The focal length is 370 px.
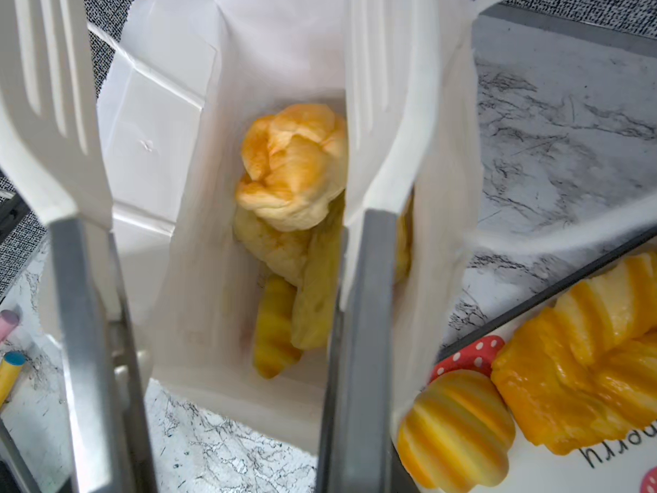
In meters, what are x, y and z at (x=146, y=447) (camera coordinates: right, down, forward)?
(-0.034, 0.036, 0.064)

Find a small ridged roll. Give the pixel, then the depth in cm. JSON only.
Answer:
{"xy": [454, 430], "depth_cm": 30.1}

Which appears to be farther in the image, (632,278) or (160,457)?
(160,457)

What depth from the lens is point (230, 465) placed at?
355mm

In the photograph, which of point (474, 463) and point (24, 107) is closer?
point (24, 107)

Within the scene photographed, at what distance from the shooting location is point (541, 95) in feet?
1.367

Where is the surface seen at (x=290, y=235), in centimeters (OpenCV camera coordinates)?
(-2.6, -0.7, 23.0)

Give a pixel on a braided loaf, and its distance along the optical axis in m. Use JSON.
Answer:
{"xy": [637, 318], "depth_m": 0.322}

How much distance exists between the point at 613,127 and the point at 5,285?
79.2 centimetres

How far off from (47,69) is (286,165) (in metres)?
0.144

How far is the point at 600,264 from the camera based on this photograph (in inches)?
14.01

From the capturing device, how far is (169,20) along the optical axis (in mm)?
181

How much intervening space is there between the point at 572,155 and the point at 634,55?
0.369 feet

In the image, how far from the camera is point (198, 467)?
35.7 centimetres

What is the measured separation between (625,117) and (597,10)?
4.89 inches

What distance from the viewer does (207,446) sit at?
1.184ft

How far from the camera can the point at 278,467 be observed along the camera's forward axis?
350 millimetres

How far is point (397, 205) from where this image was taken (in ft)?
0.244

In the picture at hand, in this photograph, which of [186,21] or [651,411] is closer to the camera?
[186,21]
